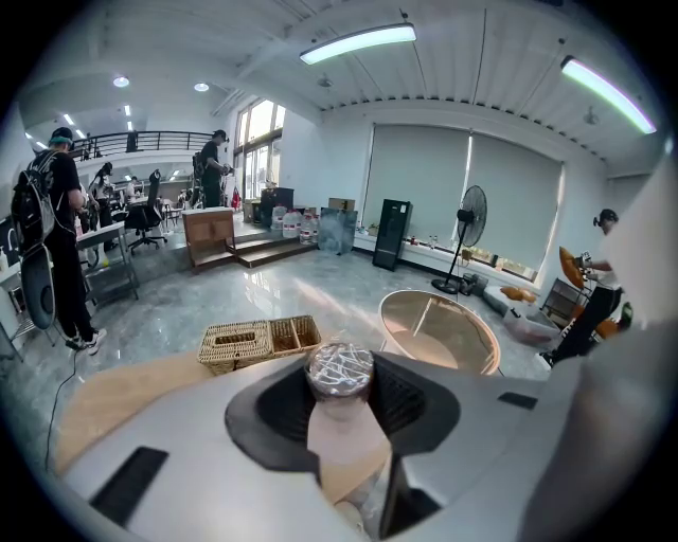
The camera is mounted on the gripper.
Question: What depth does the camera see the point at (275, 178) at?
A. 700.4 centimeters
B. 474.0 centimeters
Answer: B

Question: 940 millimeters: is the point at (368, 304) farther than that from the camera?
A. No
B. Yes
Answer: B

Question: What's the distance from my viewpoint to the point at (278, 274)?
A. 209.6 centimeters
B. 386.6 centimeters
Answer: A

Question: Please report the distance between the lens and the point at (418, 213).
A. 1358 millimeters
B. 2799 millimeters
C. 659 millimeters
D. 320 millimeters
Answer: B

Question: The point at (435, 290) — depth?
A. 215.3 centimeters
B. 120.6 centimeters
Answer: A

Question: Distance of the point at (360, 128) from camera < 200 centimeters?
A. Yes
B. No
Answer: B

